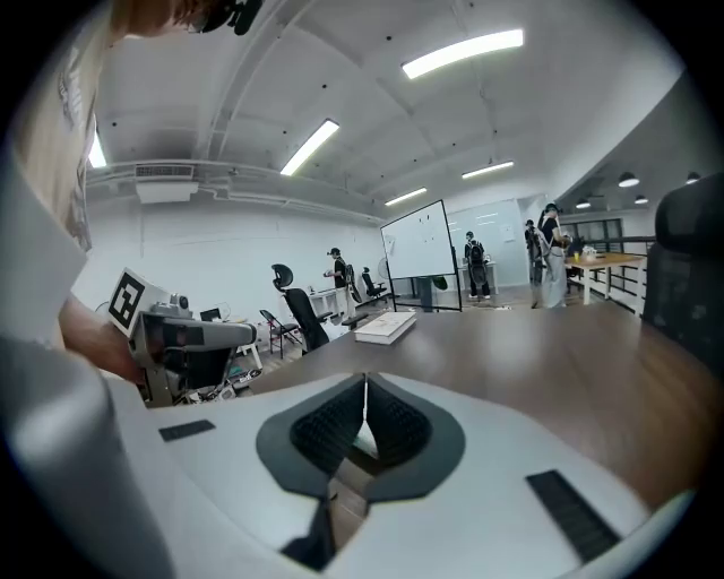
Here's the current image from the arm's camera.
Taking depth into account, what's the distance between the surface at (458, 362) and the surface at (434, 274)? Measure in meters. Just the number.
1.91
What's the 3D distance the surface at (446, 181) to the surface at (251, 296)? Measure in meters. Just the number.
6.00
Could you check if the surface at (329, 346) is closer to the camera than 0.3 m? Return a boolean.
false
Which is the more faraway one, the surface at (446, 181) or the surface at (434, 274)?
surface at (446, 181)
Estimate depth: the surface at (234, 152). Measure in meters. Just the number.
2.08
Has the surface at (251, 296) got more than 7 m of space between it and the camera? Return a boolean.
false
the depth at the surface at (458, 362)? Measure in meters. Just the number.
0.40
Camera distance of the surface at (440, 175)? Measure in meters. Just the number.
4.52
